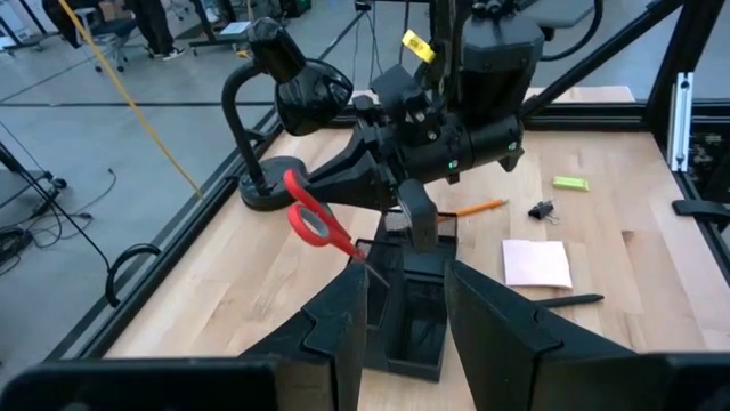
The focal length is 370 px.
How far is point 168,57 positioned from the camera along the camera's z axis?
4.364m

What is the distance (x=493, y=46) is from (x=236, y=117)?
0.445 meters

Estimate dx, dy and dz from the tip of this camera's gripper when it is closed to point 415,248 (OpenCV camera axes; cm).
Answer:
(2.8, 1.2, 18.4)

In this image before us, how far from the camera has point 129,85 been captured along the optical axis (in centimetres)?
386.7

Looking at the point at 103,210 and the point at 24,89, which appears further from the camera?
the point at 24,89

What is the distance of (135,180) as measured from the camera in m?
2.434

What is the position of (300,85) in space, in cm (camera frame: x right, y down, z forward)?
(-9.8, -18.0, 53.6)

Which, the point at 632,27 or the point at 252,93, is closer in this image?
the point at 632,27

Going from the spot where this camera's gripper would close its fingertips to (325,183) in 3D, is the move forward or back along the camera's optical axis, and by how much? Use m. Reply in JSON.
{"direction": "forward", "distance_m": 0.217}

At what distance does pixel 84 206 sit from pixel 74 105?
210.2cm

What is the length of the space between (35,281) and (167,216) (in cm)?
67.8

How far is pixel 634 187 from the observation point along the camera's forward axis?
1.788 ft

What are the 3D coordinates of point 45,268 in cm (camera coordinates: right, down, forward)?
(-169.4, 31.2, 191.7)

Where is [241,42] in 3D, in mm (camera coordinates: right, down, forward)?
(-1442, -1894, 4179)

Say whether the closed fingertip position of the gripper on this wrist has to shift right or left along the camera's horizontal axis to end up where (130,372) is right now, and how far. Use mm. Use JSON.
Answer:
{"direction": "left", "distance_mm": 33}

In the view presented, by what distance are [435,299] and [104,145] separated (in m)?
3.328

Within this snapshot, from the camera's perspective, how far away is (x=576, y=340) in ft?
0.201

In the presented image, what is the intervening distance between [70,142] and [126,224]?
1592 mm

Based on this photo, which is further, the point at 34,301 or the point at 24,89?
the point at 24,89

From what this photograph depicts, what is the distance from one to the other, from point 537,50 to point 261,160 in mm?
589

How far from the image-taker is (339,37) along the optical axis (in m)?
3.673

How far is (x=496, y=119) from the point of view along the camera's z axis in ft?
1.073

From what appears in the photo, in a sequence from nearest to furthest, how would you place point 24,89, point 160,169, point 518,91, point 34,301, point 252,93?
point 518,91 → point 34,301 → point 160,169 → point 252,93 → point 24,89

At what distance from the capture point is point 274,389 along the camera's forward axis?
0.035m

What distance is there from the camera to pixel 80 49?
4.877 metres

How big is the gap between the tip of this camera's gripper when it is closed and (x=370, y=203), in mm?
231

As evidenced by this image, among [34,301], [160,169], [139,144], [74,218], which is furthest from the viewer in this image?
[139,144]
